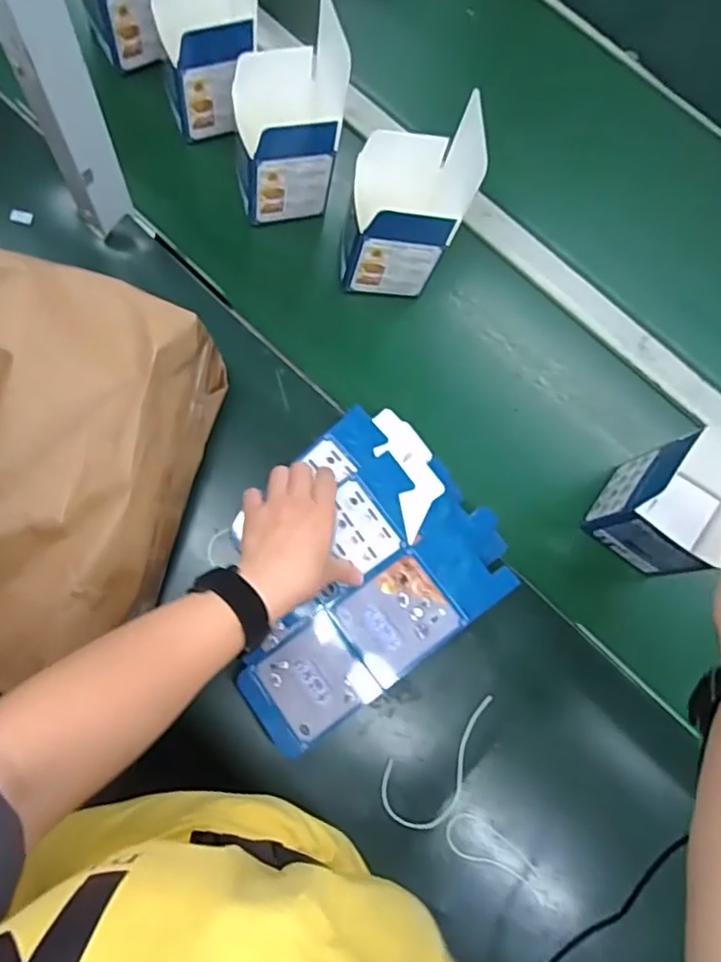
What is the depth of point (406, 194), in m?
0.503
